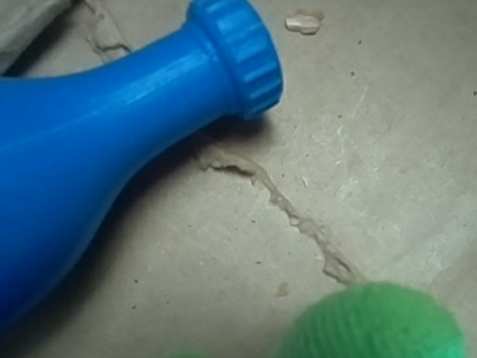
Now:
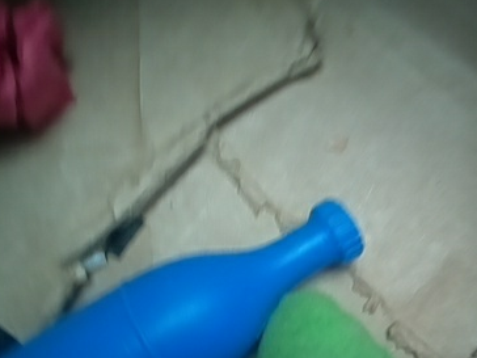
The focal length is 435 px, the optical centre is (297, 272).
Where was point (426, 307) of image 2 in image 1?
[451, 306]
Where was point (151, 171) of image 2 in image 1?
out of view
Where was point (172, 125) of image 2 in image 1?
out of view
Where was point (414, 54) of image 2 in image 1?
out of view
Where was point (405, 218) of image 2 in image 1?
[419, 150]
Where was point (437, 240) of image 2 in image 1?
[472, 190]
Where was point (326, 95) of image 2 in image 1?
out of view
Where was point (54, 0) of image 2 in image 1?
out of view
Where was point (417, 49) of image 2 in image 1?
out of view
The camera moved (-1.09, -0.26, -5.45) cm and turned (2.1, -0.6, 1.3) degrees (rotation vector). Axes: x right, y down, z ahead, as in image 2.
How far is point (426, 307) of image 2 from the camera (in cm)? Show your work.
In image 1: (451, 306)
Lens distortion: small
Corrected for the turn = (451, 306) rotated by (-2.1, 0.6, -1.3) degrees = (458, 319)
Parallax in x = 458 − 426 = 32 px
Pixels from centre = 458 − 297 = 161 px
Depth = (focal length × move right − pixels from centre × move ahead) ÷ parallax = (435 × (-1.09) − 161 × (-5.45)) ÷ 32 = (-474.15 − (-877.45)) ÷ 32 = 403.3 ÷ 32 = 12.6 cm
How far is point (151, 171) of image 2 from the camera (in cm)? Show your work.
In image 1: out of view, so can't triangulate
Depth by eye ≈ 12.2 cm
